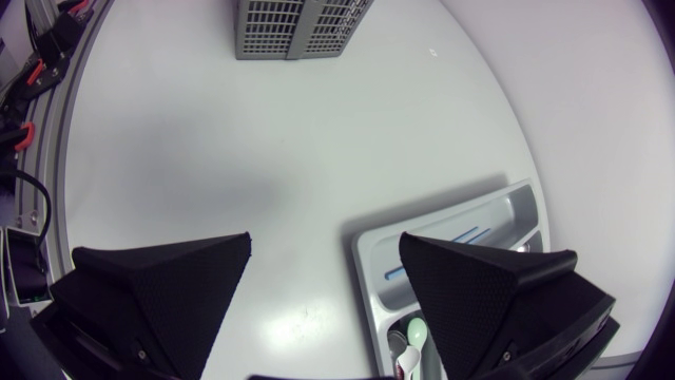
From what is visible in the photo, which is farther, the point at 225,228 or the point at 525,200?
the point at 525,200

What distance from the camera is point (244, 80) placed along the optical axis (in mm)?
251

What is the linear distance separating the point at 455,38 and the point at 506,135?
11.19 inches

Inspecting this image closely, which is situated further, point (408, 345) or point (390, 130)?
point (390, 130)

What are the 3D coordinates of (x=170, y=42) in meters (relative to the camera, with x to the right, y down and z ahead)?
(-0.211, -0.181, 0.232)

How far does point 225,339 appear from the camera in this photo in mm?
169

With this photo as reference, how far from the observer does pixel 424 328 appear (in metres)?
0.209

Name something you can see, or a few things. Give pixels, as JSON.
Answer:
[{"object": "organizer", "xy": [443, 233]}]

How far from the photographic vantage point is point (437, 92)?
363 mm

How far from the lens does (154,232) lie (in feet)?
0.579

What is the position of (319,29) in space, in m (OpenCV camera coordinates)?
(-0.010, -0.171, 0.238)

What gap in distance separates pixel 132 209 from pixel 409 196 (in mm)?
305

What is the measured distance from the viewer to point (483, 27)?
1.592 ft

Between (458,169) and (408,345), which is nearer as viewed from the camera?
(408,345)

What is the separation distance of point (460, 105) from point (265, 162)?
1.182ft

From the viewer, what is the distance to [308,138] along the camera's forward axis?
0.255 meters

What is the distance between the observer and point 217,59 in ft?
0.812

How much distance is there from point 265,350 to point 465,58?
2.180 ft
